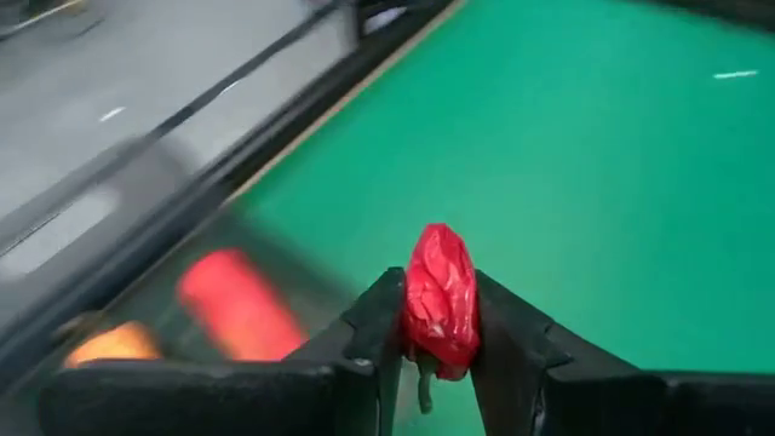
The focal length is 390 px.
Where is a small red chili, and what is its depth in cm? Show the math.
Position in the image: (442, 291)
Opposite edges: (440, 223), (440, 378)
Size in the image = 378 - 223 = 155 px
True size ≈ 3.8 cm
Distance from the camera = focal length × true size / size in the image = 390 × 3.8 / 155 = 9.6 cm
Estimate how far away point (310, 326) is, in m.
0.235
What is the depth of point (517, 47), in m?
0.382
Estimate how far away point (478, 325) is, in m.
0.088
